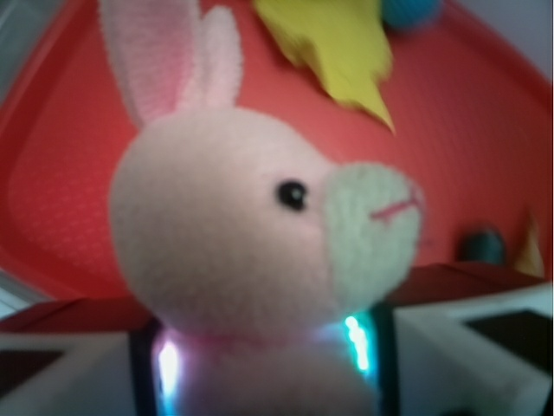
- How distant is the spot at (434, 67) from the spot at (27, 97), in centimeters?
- 28.1 centimeters
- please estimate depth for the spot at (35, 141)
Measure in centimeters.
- 17.1 centimeters
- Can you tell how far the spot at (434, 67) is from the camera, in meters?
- 0.206 meters
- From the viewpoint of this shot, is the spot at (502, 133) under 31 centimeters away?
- yes
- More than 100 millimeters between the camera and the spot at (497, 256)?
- yes
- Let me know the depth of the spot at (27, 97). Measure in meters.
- 0.161 meters
